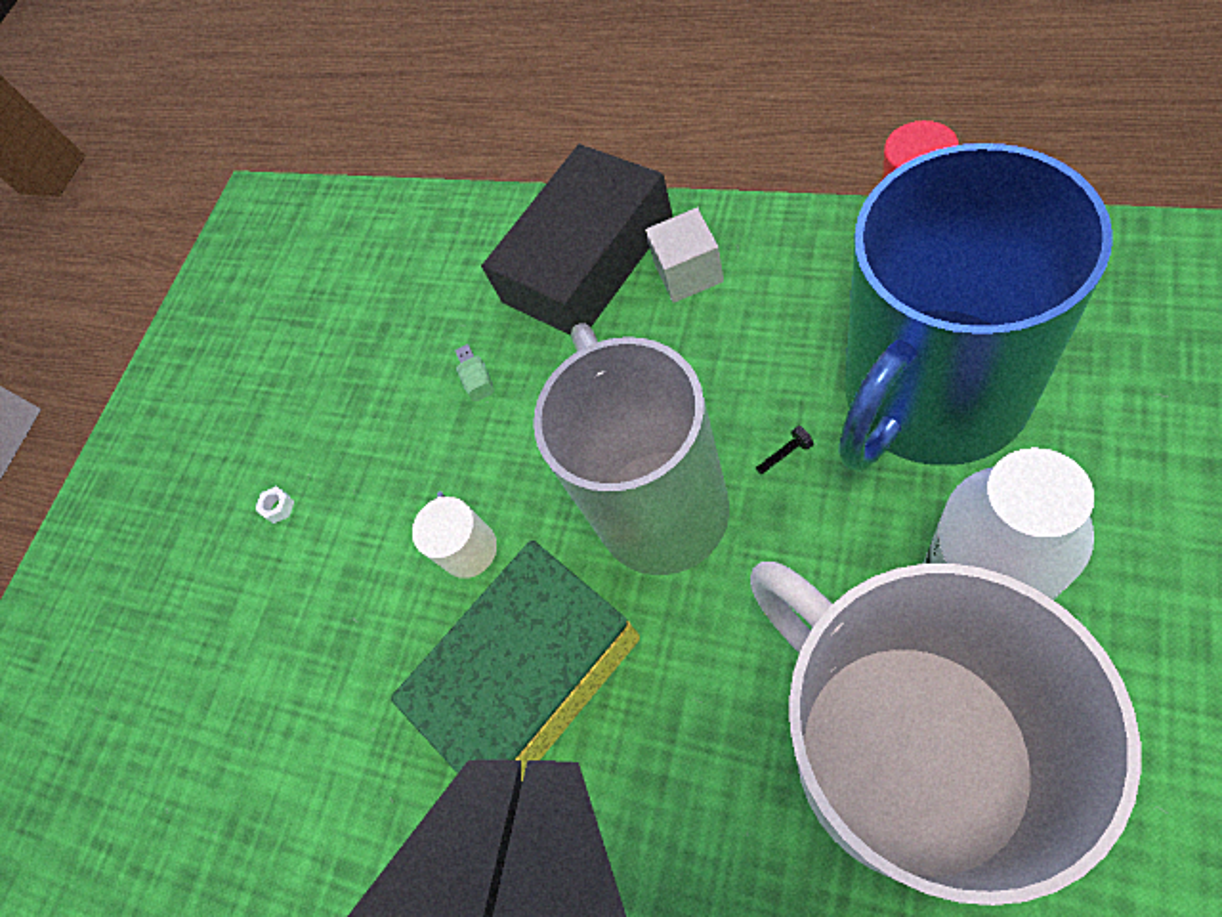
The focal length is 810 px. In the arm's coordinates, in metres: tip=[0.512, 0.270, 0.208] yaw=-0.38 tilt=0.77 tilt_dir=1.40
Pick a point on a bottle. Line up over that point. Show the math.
Bottle: at (1020, 520)
Going straight down, the gripper lands at: (719, 820)
Gap right in the image: about 0.107 m
Gap up in the image: about 0.084 m
Image right, in the arm's axes = (cos(yaw), sin(yaw)) = (cos(-0.38), sin(-0.38)) = (0.929, -0.371)
Image up, in the arm's axes = (-sin(yaw), cos(yaw)) = (0.371, 0.929)
Move = gap right * image right + gap up * image up = 0.107 * (0.929, -0.371) + 0.084 * (0.371, 0.929) = (0.131, 0.038) m
Target = tip + move = (0.512, 0.270) + (0.131, 0.038) = (0.643, 0.308) m
Distance to move = sqrt(0.131^2 + 0.038^2) = 0.136 m
Already lined up (within 0.02 m)? 0.136 >= 0.02, so no
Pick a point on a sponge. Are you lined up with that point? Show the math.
Sponge: at (516, 665)
Going straight down, the gripper lands at: (719, 820)
Gap right in the image: about -0.080 m
Gap up in the image: about 0.058 m
Image right, in the arm's axes = (cos(yaw), sin(yaw)) = (cos(-0.38), sin(-0.38)) = (0.929, -0.371)
Image up, in the arm's axes = (-sin(yaw), cos(yaw)) = (0.371, 0.929)
Move = gap right * image right + gap up * image up = -0.080 * (0.929, -0.371) + 0.058 * (0.371, 0.929) = (-0.053, 0.084) m
Target = tip + move = (0.512, 0.270) + (-0.053, 0.084) = (0.459, 0.354) m
Distance to move = sqrt((-0.053)^2 + 0.084^2) = 0.099 m
Lined up (within 0.02 m)? 0.099 >= 0.02, so no
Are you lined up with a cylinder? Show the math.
Cylinder: at (455, 537)
Going straight down, the gripper lands at: (719, 820)
Gap right in the image: about -0.115 m
Gap up in the image: about 0.118 m
Image right, in the arm's axes = (cos(yaw), sin(yaw)) = (cos(-0.38), sin(-0.38)) = (0.929, -0.371)
Image up, in the arm's axes = (-sin(yaw), cos(yaw)) = (0.371, 0.929)
Move = gap right * image right + gap up * image up = -0.115 * (0.929, -0.371) + 0.118 * (0.371, 0.929) = (-0.063, 0.152) m
Target = tip + move = (0.512, 0.270) + (-0.063, 0.152) = (0.449, 0.422) m
Distance to move = sqrt((-0.063)^2 + 0.152^2) = 0.165 m
Lined up (within 0.02 m)? 0.165 >= 0.02, so no
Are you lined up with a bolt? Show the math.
Bolt: at (787, 449)
Going straight down, the gripper lands at: (719, 820)
Gap right in the image: about 0.039 m
Gap up in the image: about 0.161 m
Image right, in the arm's axes = (cos(yaw), sin(yaw)) = (cos(-0.38), sin(-0.38)) = (0.929, -0.371)
Image up, in the arm's axes = (-sin(yaw), cos(yaw)) = (0.371, 0.929)
Move = gap right * image right + gap up * image up = 0.039 * (0.929, -0.371) + 0.161 * (0.371, 0.929) = (0.096, 0.135) m
Target = tip + move = (0.512, 0.270) + (0.096, 0.135) = (0.608, 0.405) m
Distance to move = sqrt(0.096^2 + 0.135^2) = 0.166 m
Lined up (within 0.02 m)? 0.166 >= 0.02, so no
